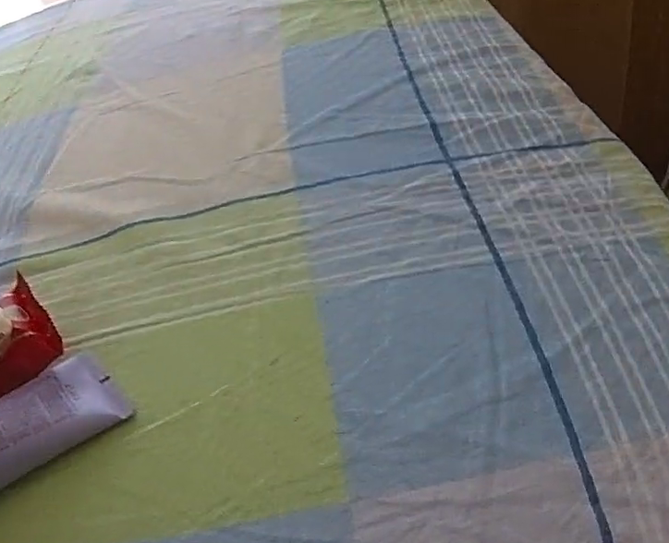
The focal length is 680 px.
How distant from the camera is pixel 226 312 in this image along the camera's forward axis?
0.282 meters

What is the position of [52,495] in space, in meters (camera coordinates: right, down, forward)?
(-0.103, 0.077, 0.226)

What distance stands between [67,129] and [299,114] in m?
0.164

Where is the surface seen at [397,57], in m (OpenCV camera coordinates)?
(0.040, -0.140, 0.433)

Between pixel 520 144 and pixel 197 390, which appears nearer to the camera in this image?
pixel 197 390

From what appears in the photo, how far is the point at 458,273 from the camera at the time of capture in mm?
278

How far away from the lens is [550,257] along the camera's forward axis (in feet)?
0.914

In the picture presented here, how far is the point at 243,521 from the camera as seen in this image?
0.682ft

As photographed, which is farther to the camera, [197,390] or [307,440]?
[197,390]

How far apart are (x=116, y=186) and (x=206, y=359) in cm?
15.3

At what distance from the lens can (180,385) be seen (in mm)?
256

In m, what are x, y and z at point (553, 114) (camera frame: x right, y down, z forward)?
(0.119, -0.091, 0.364)

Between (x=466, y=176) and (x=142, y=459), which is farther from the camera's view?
(x=466, y=176)

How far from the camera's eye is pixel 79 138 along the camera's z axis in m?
0.424

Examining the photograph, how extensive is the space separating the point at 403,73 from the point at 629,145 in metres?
0.625

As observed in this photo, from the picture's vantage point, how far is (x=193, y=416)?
24.4 cm

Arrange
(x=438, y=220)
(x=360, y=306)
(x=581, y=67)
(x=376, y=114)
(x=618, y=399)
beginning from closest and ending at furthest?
1. (x=618, y=399)
2. (x=360, y=306)
3. (x=438, y=220)
4. (x=376, y=114)
5. (x=581, y=67)

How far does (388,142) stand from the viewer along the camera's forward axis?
35.8 centimetres

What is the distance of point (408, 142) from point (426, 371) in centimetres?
15.3

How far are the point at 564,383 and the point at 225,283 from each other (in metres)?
0.146

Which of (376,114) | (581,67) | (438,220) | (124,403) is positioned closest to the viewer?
(124,403)

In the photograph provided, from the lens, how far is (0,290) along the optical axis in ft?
1.064

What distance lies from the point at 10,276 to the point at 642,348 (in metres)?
0.296
